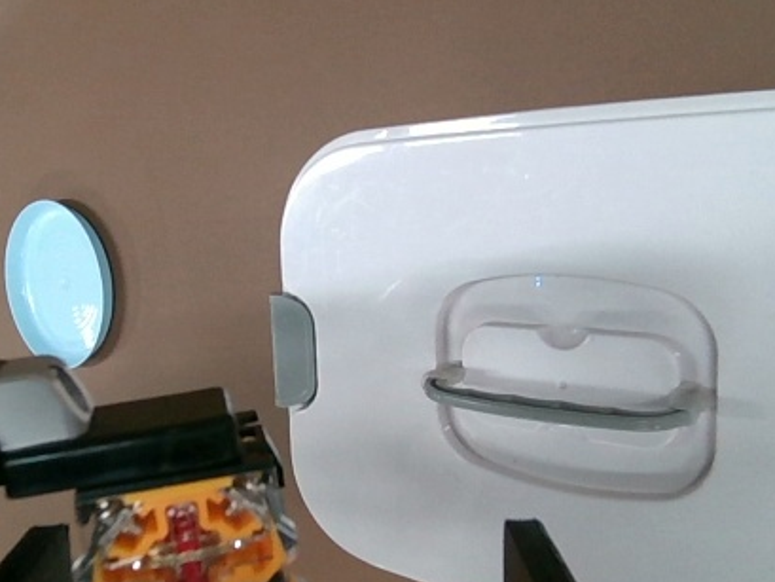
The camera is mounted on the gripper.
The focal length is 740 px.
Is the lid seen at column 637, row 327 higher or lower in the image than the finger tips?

The lid seen at column 637, row 327 is higher in the image.

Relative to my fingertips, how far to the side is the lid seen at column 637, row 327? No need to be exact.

14 centimetres to the right, approximately.

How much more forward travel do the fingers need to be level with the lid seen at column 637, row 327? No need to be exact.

14 centimetres more.

